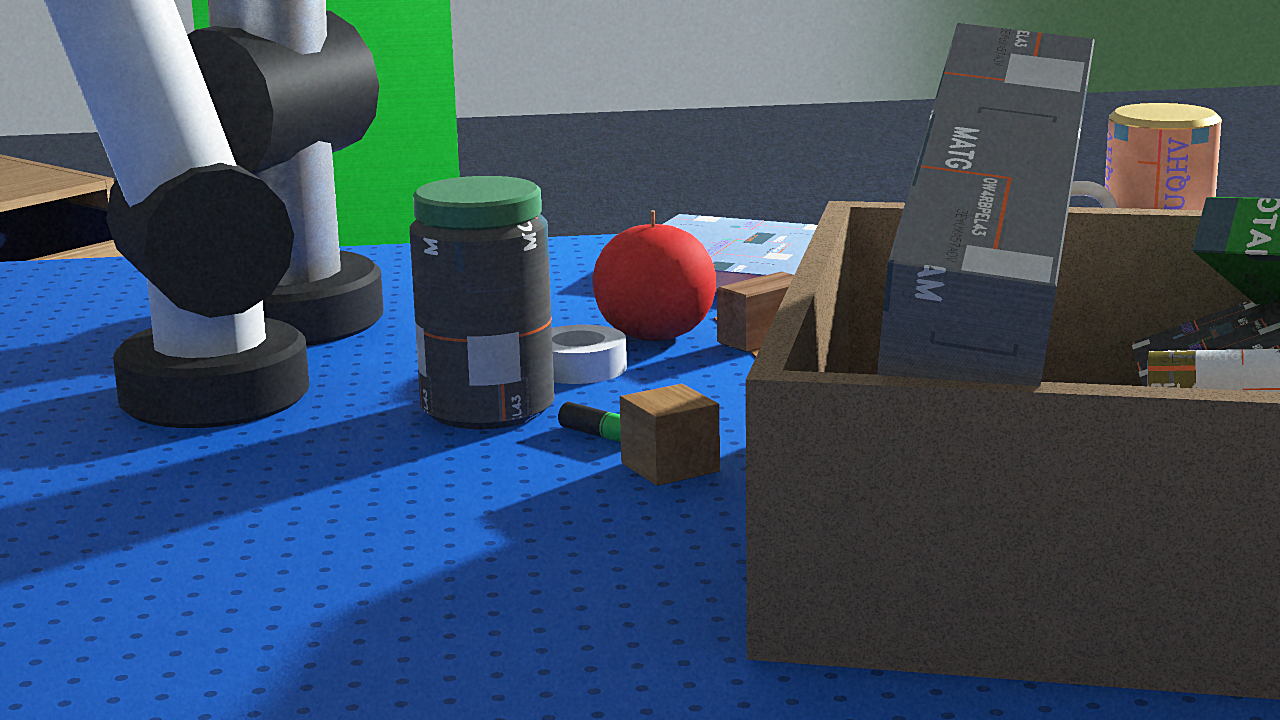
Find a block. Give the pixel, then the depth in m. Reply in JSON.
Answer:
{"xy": [749, 309], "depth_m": 1.129}

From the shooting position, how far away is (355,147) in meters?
3.865

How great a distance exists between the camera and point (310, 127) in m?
1.149

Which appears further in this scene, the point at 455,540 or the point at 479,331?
the point at 479,331

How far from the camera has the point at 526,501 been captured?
921mm

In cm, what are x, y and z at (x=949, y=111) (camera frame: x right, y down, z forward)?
(12.9, -10.4, 77.7)

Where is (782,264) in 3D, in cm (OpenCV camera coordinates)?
(9.7, -6.5, 126.5)

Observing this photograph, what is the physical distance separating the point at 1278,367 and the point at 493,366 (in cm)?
42.2

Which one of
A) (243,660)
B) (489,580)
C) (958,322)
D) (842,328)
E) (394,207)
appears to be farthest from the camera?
(394,207)

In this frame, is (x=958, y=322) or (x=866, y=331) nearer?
(x=958, y=322)

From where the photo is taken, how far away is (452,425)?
102.4 centimetres

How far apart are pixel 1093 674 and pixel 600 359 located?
1.424 feet

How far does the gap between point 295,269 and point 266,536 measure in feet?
1.074

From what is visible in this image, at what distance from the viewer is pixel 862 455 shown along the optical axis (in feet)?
2.350

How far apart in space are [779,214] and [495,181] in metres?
3.243

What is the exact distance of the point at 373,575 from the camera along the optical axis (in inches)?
33.14

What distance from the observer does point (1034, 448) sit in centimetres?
70.1

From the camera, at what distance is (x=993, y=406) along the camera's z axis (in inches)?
27.54
